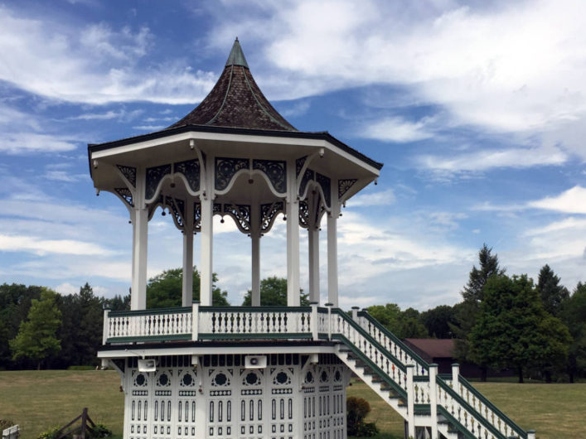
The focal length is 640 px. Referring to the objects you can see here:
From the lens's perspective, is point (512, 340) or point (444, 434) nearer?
point (444, 434)

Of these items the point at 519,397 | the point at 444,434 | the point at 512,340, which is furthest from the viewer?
the point at 512,340

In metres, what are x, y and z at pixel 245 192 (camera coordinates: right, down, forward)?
(-1.80, -1.02, 24.49)

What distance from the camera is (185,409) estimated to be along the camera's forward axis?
19.3m

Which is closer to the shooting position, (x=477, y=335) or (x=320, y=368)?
(x=320, y=368)

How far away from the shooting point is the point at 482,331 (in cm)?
7077

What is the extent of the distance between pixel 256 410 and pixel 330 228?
700 cm

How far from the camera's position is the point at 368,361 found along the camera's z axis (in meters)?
18.4

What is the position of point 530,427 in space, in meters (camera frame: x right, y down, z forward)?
(11.64, 10.23, 30.51)

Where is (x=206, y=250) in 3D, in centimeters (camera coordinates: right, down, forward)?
(-264, 96, 1969)

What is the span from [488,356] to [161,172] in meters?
57.4

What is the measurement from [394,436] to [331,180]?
11756 millimetres

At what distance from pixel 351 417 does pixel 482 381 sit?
173 ft

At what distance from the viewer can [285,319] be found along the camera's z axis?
62.8 ft

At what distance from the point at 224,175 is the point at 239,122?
2003mm

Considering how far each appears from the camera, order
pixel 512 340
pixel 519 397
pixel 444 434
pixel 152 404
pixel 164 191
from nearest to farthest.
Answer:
pixel 444 434
pixel 152 404
pixel 164 191
pixel 519 397
pixel 512 340

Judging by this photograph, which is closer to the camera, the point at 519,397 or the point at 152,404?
the point at 152,404

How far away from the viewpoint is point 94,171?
22.1 m

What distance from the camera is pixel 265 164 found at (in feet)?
67.7

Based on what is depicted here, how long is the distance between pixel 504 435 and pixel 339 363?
6.31 m

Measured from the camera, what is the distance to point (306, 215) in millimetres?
24164

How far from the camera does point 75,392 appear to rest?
5194cm

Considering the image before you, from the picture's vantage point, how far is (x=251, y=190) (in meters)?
24.3
